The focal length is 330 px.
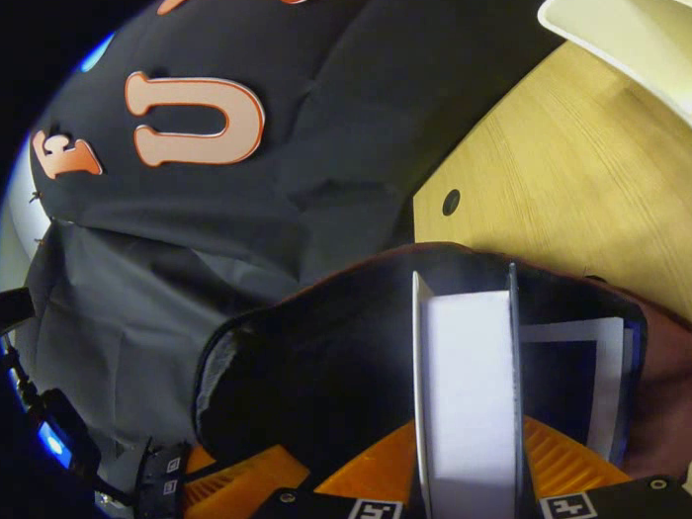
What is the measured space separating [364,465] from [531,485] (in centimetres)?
6.0

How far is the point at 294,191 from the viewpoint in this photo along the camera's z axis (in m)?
0.677

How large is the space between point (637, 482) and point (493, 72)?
0.569m

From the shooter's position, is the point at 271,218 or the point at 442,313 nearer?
the point at 442,313

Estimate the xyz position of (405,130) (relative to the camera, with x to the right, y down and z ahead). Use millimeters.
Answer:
(89, -261, 525)

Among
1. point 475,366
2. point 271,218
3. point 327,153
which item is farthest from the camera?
point 271,218

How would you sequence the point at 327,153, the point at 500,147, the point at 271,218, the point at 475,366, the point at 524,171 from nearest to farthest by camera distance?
the point at 475,366 < the point at 524,171 < the point at 500,147 < the point at 327,153 < the point at 271,218

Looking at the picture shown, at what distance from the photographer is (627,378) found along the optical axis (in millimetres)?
150

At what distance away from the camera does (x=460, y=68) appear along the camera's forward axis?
15.48 inches

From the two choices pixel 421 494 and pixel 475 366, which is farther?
pixel 475 366

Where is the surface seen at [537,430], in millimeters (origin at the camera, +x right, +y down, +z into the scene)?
(72, 80, 95)

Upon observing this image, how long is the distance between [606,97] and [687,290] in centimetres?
28.1

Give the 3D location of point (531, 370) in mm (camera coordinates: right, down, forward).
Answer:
(171, 122, 250)

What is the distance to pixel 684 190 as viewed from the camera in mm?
146

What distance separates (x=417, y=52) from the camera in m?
0.368

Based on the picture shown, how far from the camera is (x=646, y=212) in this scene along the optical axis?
0.610ft

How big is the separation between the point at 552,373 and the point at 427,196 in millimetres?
497

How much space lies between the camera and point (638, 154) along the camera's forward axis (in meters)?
0.198

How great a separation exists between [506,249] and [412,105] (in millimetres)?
313

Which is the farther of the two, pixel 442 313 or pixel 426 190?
pixel 426 190

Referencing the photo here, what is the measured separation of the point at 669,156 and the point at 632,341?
202mm

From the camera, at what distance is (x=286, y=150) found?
22.26 inches

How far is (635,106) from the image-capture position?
0.200 meters
